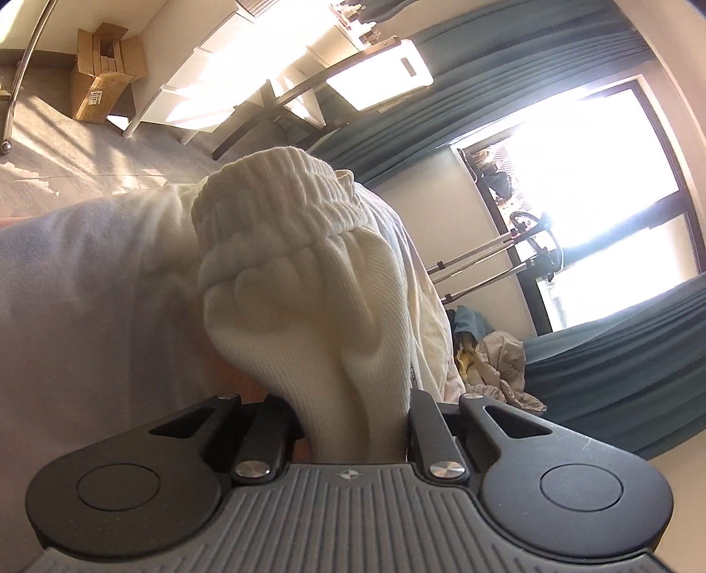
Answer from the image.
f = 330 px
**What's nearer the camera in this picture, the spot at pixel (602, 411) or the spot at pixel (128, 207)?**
the spot at pixel (128, 207)

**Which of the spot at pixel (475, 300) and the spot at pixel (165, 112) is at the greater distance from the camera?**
the spot at pixel (475, 300)

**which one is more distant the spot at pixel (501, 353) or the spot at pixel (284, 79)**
the spot at pixel (501, 353)

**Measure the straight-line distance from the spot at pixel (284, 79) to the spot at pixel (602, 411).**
97 inches

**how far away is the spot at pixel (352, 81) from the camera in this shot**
41 inches

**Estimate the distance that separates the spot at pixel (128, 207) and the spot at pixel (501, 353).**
62 inches

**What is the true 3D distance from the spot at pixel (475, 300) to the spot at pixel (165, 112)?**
68 inches

